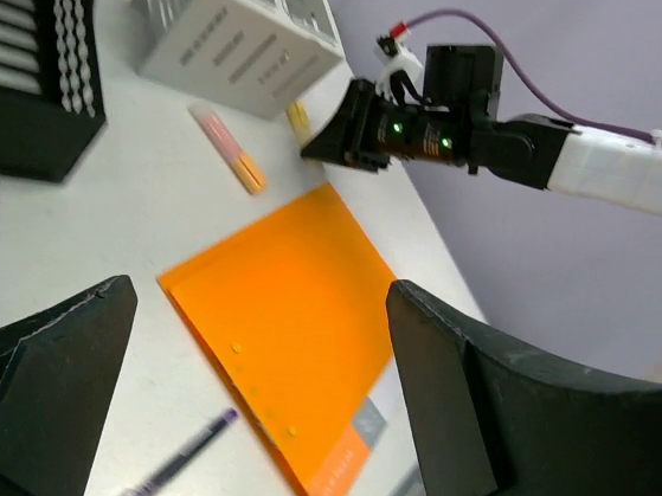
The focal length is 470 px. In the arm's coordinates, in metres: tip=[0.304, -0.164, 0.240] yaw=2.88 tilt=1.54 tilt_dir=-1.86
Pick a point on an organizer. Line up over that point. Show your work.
Organizer: pixel (4, 95)
Where the gripper would land: (34, 424)
Error right in the picture ≈ -0.094 m
Error up in the picture ≈ 0.151 m
Picture right, in the arm's axes = (cos(yaw), sin(yaw)) = (cos(2.88), sin(2.88)) = (-0.966, 0.259)
Picture up, in the arm's axes = (-sin(yaw), cos(yaw)) = (-0.259, -0.966)
Move = error right × picture right + error up × picture up = -0.094 × (-0.966, 0.259) + 0.151 × (-0.259, -0.966) = (0.052, -0.170) m
Target = tip + move = (0.304, -0.164) + (0.052, -0.170) = (0.356, -0.334) m
Length of the move = √(0.052² + (-0.170)²) = 0.178 m
Lined up already (within 0.02 m)? 0.178 ≥ 0.02, so no
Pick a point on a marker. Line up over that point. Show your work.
Marker: pixel (238, 160)
Where the gripper would land: (34, 424)
Error right in the picture ≈ 0.116 m
Error up in the picture ≈ 0.290 m
Picture right, in the arm's axes = (cos(yaw), sin(yaw)) = (cos(2.88), sin(2.88)) = (-0.966, 0.259)
Picture up, in the arm's axes = (-sin(yaw), cos(yaw)) = (-0.259, -0.966)
Move = error right × picture right + error up × picture up = 0.116 × (-0.966, 0.259) + 0.290 × (-0.259, -0.966) = (-0.187, -0.250) m
Target = tip + move = (0.304, -0.164) + (-0.187, -0.250) = (0.117, -0.414) m
Length of the move = √((-0.187)² + (-0.250)²) = 0.312 m
Lined up already (within 0.02 m)? 0.312 ≥ 0.02, so no
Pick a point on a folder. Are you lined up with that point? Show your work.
Folder: pixel (280, 303)
Where the gripper would land: (34, 424)
Error right in the picture ≈ 0.188 m
Error up in the picture ≈ 0.148 m
Picture right, in the arm's axes = (cos(yaw), sin(yaw)) = (cos(2.88), sin(2.88)) = (-0.966, 0.259)
Picture up, in the arm's axes = (-sin(yaw), cos(yaw)) = (-0.259, -0.966)
Move = error right × picture right + error up × picture up = 0.188 × (-0.966, 0.259) + 0.148 × (-0.259, -0.966) = (-0.220, -0.094) m
Target = tip + move = (0.304, -0.164) + (-0.220, -0.094) = (0.084, -0.258) m
Length of the move = √((-0.220)² + (-0.094)²) = 0.239 m
Lined up (within 0.02 m)? 0.239 ≥ 0.02, so no
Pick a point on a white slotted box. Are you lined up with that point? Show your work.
White slotted box: pixel (243, 31)
Where the gripper would land: (34, 424)
Error right in the picture ≈ 0.053 m
Error up in the picture ≈ 0.364 m
Picture right, in the arm's axes = (cos(yaw), sin(yaw)) = (cos(2.88), sin(2.88)) = (-0.966, 0.259)
Picture up, in the arm's axes = (-sin(yaw), cos(yaw)) = (-0.259, -0.966)
Move = error right × picture right + error up × picture up = 0.053 × (-0.966, 0.259) + 0.364 × (-0.259, -0.966) = (-0.145, -0.338) m
Target = tip + move = (0.304, -0.164) + (-0.145, -0.338) = (0.159, -0.502) m
Length of the move = √((-0.145)² + (-0.338)²) = 0.368 m
Lined up (within 0.02 m)? 0.368 ≥ 0.02, so no
